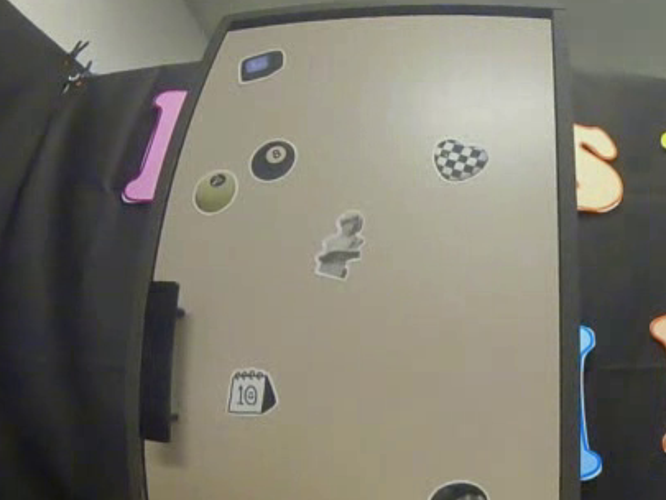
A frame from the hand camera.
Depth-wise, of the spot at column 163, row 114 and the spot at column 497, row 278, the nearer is the spot at column 497, row 278.
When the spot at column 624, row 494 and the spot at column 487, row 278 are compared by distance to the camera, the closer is the spot at column 487, row 278.
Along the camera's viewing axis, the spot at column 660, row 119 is 99.4 cm out.
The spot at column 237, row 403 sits 41.7 cm from the camera.
